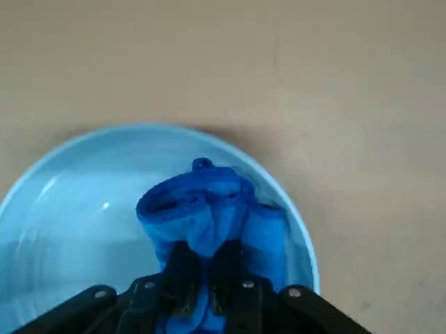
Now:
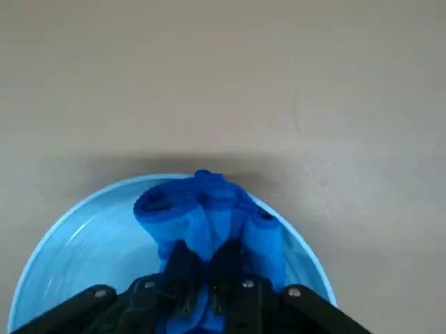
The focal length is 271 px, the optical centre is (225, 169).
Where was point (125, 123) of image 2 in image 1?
[93, 72]
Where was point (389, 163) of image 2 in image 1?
[369, 113]
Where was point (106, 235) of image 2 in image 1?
[78, 192]
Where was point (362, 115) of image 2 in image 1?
[344, 62]
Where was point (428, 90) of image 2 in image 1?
[413, 36]
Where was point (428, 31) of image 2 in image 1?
out of view
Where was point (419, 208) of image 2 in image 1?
[397, 158]
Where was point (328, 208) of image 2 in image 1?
[308, 160]
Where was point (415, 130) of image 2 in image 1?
[397, 79]
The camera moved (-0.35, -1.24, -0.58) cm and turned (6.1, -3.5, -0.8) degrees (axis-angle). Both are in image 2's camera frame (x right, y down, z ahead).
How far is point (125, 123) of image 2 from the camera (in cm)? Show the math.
Same point in image 1: (93, 72)
Lens distortion: small
Corrected for the turn = (93, 72) rotated by (-6.1, 3.5, 0.8) degrees = (118, 104)
Disparity in y = 104 - 123 = -19 px
Pixels from centre = 104 - 169 = -65 px
Depth = (focal length * move down - pixels from centre * move ahead) / disparity = (271 * (-1.24) - (-65) * (-0.58)) / (-19) = (-336.04 - 37.7) / (-19) = -373.74 / (-19) = 19.7 cm
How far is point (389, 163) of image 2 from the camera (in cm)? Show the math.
Same point in image 1: (369, 113)
Lens distortion: small
Corrected for the turn = (369, 113) rotated by (-6.1, 3.5, 0.8) degrees = (389, 143)
Disparity in y = 143 - 163 = -20 px
Pixels from centre = 143 - 169 = -26 px
Depth = (focal length * move down - pixels from centre * move ahead) / disparity = (271 * (-1.24) - (-26) * (-0.58)) / (-20) = (-336.04 - 15.08) / (-20) = -351.12 / (-20) = 17.6 cm
